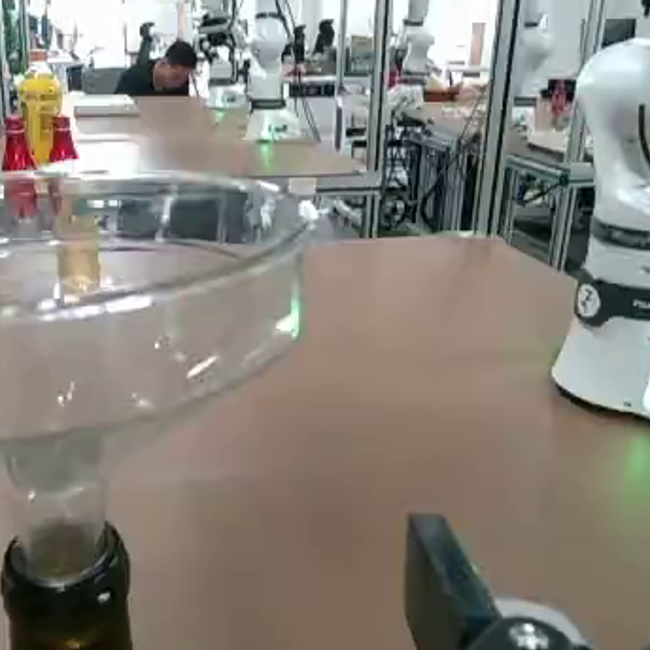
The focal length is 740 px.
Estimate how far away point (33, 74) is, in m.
1.101
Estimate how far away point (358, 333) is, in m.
1.017
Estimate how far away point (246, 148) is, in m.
2.429
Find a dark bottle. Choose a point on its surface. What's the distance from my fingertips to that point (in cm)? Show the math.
Where the fingertips would meet: pixel (195, 524), depth ≈ 15.6 cm
Dark bottle: pixel (70, 633), depth ≈ 16.2 cm
Ahead = object depth − fingertip depth = 16.2 − 15.6 = 0.6 cm
Right of the fingertips ≈ -2.8 cm
Down from the fingertips ≈ 2.7 cm
Distance = √(ahead² + right² + down²) = √(0.6² + (-2.8)² + 2.7²) = 3.9 cm
